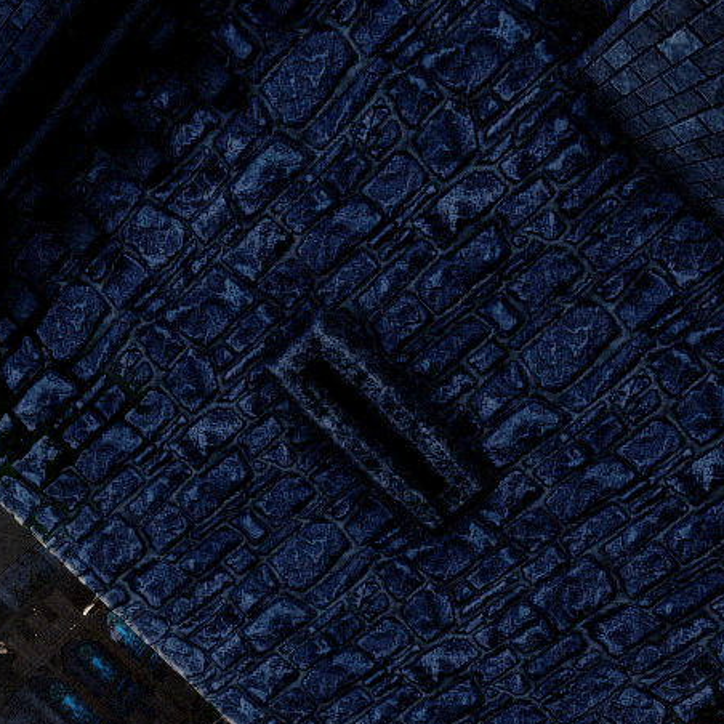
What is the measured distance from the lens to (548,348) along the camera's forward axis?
5053 mm

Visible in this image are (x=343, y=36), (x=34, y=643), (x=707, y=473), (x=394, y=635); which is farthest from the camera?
(x=34, y=643)

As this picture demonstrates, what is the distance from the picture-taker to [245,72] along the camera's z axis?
15.1 feet

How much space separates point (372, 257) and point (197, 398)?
237 centimetres

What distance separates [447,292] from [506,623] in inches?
143

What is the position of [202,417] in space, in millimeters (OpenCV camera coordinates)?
(-1717, 574, 5482)

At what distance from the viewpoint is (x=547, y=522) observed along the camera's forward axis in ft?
18.0

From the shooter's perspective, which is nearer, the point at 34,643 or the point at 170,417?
the point at 170,417

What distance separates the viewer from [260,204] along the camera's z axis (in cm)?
489

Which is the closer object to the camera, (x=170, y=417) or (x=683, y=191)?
(x=683, y=191)

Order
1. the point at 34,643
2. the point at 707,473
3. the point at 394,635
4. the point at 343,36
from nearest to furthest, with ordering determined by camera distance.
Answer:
the point at 343,36 < the point at 707,473 < the point at 394,635 < the point at 34,643

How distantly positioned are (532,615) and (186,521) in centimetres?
388

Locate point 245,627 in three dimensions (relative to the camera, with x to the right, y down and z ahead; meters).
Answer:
(-1.34, 3.01, 6.07)

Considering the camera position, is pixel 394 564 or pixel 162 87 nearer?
pixel 162 87

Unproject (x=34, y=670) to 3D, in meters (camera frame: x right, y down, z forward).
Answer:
(-18.95, 17.65, 30.24)

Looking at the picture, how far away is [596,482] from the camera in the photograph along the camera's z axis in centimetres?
535

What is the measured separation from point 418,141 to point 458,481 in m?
3.29

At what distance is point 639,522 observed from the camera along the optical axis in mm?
5424

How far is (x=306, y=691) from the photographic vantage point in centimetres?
621

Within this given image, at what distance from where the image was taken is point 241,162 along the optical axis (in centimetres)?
481

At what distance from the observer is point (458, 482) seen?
205 inches

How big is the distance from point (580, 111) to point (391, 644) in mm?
5802

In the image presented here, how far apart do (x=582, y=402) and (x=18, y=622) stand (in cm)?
4196
